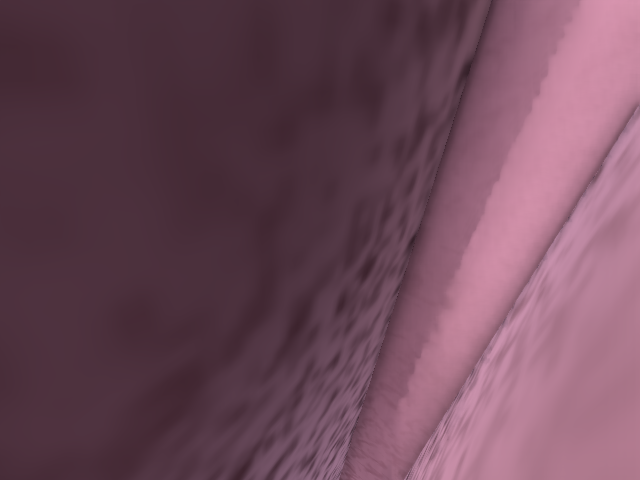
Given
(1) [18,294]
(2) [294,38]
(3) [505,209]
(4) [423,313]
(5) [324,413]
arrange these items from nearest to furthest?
(1) [18,294], (2) [294,38], (3) [505,209], (5) [324,413], (4) [423,313]

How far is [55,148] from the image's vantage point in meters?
0.065

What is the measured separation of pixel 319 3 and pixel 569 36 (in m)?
0.227

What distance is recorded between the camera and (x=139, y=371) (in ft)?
0.357

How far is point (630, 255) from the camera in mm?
102

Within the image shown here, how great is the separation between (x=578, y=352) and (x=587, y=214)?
0.140 meters

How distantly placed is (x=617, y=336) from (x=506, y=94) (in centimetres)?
23.9

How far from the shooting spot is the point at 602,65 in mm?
216

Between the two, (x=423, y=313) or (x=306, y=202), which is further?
(x=423, y=313)

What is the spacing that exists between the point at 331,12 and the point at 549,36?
0.216 metres

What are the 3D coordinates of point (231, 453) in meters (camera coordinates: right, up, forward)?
(-0.059, -0.142, 0.198)

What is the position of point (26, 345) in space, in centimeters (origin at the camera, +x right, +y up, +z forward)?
(-7.5, -2.7, 7.6)

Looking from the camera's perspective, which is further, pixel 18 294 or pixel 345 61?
pixel 345 61

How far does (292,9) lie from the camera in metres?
0.097

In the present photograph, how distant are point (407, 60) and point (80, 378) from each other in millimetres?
206

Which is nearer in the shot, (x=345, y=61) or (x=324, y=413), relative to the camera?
(x=345, y=61)

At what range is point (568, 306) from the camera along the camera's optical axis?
140mm

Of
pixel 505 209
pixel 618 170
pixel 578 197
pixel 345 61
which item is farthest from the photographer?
pixel 505 209

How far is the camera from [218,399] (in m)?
0.159

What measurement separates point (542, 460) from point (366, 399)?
51.8 centimetres

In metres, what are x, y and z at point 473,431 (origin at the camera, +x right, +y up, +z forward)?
(0.104, -0.130, 0.202)

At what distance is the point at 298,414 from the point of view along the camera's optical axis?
278mm

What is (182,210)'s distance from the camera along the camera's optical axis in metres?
0.096
